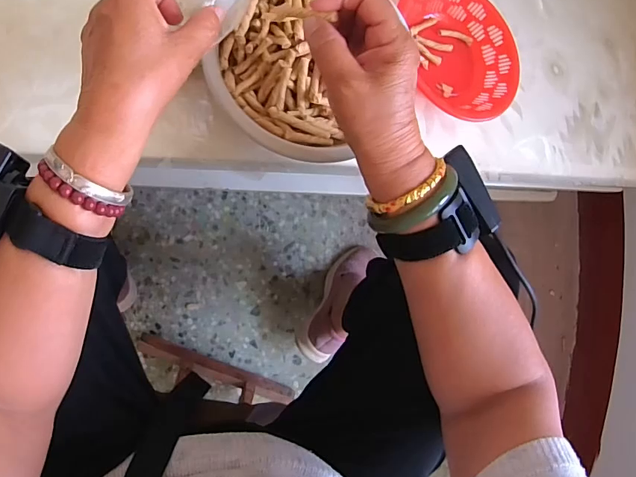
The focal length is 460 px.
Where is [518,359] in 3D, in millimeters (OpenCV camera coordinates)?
(152, 91, 309)

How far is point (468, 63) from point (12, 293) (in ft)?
1.70

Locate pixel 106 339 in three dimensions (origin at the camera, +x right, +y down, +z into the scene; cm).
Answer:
(-17.1, 8.9, 35.0)

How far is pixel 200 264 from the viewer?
33.16 inches

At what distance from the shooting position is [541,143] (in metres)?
0.55

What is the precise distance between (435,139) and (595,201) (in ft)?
2.93

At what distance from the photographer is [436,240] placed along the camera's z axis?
1.006 ft

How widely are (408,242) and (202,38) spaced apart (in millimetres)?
190

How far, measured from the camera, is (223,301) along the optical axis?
2.811 feet

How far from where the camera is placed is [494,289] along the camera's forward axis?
31.3 cm

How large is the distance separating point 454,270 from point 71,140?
260 millimetres

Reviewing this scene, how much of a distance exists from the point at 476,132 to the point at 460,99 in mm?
43

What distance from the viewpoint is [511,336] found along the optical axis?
0.31 meters

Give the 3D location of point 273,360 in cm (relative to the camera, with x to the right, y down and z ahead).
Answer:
(-8.0, 24.1, 88.6)

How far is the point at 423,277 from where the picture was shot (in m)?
0.32

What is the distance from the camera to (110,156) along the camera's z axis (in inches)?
9.15

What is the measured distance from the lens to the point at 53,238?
0.745 feet

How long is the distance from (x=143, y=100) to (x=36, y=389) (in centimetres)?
19.7
